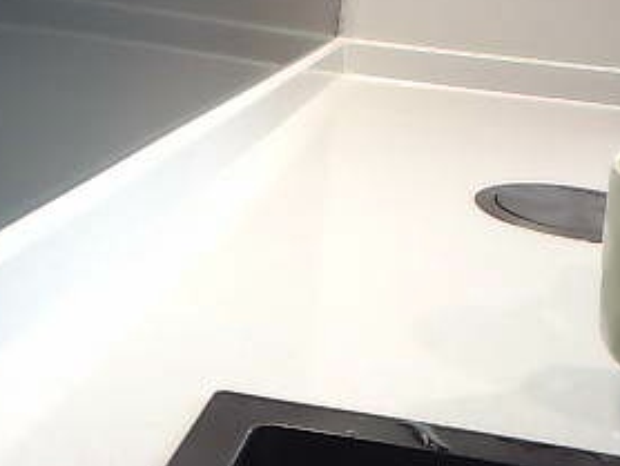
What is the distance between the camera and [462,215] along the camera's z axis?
2.601 feet

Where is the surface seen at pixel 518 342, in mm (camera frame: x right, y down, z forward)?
(116, 61, 564)

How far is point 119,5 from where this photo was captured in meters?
0.629

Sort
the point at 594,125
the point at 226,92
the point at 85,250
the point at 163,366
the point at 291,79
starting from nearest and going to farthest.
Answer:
the point at 163,366 → the point at 85,250 → the point at 226,92 → the point at 291,79 → the point at 594,125

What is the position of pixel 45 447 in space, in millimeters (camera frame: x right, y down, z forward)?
(-108, 87, 427)

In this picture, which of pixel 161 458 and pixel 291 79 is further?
pixel 291 79

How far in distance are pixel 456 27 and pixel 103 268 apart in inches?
33.80

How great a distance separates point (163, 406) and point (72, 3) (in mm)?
238

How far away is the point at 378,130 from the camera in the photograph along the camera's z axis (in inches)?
42.42

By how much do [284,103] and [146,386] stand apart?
0.606m

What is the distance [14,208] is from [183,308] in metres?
0.108

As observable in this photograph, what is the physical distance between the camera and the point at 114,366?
0.498 metres

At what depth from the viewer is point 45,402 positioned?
0.462 m

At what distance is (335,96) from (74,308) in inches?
28.95

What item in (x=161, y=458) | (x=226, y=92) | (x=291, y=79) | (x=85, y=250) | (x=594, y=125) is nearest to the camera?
(x=161, y=458)

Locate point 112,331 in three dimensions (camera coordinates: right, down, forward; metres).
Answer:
(-0.103, 0.051, 0.538)

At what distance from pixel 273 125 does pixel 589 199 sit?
324mm

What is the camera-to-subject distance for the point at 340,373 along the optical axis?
0.508 m

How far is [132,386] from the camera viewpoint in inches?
18.89

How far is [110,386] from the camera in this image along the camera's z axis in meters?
0.481

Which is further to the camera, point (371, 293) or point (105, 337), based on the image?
point (371, 293)

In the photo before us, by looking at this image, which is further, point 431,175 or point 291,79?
point 291,79

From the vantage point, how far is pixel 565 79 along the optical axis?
131.9cm
